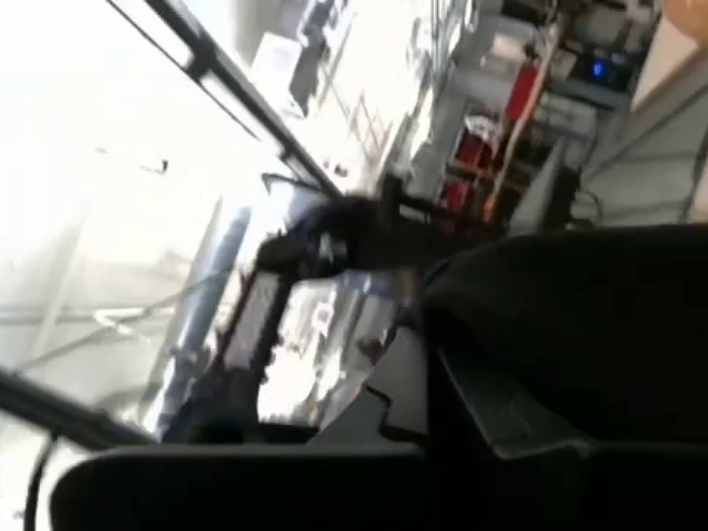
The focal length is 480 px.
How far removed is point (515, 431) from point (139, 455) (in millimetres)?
45

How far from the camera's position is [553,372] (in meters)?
0.091

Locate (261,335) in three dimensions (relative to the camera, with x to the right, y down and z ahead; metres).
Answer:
(-0.079, 0.060, 0.416)

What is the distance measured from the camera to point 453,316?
10.1 cm

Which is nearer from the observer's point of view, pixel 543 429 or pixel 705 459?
pixel 705 459

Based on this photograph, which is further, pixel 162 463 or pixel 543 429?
pixel 543 429

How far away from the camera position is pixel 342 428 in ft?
0.204

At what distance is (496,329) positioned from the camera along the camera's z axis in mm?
96

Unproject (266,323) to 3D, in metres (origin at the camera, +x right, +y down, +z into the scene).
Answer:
(-0.076, 0.051, 0.424)

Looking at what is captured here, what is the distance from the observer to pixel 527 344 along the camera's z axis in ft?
0.309

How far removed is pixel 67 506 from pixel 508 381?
6.1cm

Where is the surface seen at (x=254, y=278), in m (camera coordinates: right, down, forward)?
(-0.093, 0.012, 0.454)

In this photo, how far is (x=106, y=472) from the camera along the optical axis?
0.034 meters

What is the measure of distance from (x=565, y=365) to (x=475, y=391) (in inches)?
1.20

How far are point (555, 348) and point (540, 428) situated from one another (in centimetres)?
3.7

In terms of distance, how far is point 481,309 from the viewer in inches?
3.90

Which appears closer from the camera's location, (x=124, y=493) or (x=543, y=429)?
(x=124, y=493)

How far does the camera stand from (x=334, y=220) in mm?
473

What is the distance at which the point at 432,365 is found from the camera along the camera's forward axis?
86mm

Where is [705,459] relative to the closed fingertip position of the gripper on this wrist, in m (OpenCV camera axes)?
(0.009, -0.005, -0.076)

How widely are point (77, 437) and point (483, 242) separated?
1.490 feet

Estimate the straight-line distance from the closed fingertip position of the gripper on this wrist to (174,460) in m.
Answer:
0.079
